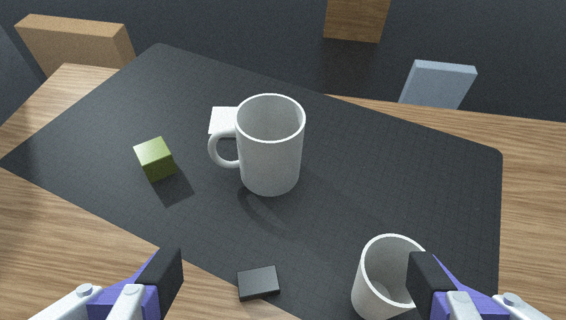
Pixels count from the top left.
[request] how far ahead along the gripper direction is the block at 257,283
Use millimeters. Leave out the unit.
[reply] 185
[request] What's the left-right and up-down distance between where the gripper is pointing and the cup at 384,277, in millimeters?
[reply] right: 100, down: 145
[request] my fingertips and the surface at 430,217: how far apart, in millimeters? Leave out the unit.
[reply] 353
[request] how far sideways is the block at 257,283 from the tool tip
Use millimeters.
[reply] left: 38
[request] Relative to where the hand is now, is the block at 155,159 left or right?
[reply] left
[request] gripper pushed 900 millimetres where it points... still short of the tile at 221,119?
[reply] No
